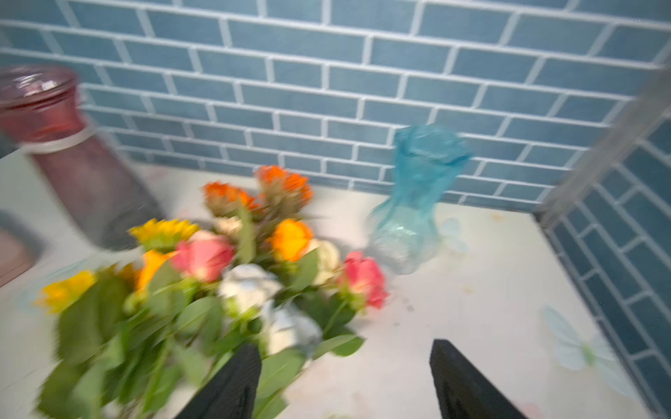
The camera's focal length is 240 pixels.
TCP centering move for the aqua vase (millimetres; count left and up as positive):
(-100, 31)
forward distance from the gripper tips along the gripper's pointing direction to the aqua vase (millimetres):
200
